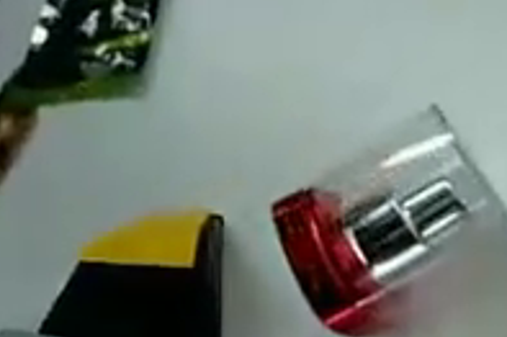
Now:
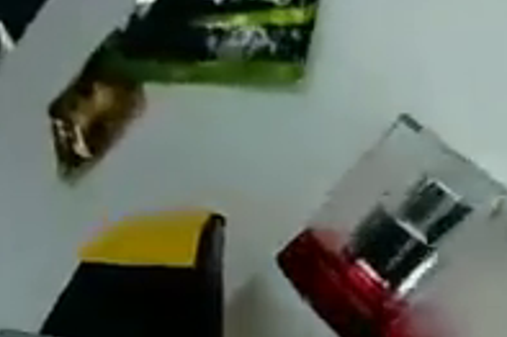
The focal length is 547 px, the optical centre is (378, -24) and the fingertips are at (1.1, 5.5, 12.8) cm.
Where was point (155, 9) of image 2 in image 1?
[45, 46]
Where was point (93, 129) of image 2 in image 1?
out of view
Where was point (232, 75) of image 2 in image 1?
[99, 91]
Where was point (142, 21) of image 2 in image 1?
[36, 58]
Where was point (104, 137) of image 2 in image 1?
[7, 156]
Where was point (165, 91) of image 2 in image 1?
[54, 111]
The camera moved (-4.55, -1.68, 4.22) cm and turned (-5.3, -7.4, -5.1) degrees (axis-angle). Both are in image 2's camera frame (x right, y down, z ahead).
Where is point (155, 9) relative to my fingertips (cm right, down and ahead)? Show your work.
In image 1: (45, 46)
Lens distortion: too large to triangulate
Depth: about 24.1 cm
Right of the camera: about -10.5 cm
Down from the camera: about 1.5 cm
Offset = (right, down, depth) - fingertips = (-10.5, 1.5, 24.1) - (1.1, 5.5, 12.8) = (-11.6, -4.0, 11.3) cm
Would closing now pinch that exact spot? no
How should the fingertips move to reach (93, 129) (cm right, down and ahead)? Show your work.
In image 1: out of view, so can't triangulate
Depth: about 21.8 cm
Right of the camera: about -13.0 cm
Down from the camera: about 7.0 cm
Offset = (right, down, depth) - fingertips = (-13.0, 7.0, 21.8) - (1.1, 5.5, 12.8) = (-14.1, 1.5, 9.0) cm
Would closing now pinch that exact spot? no
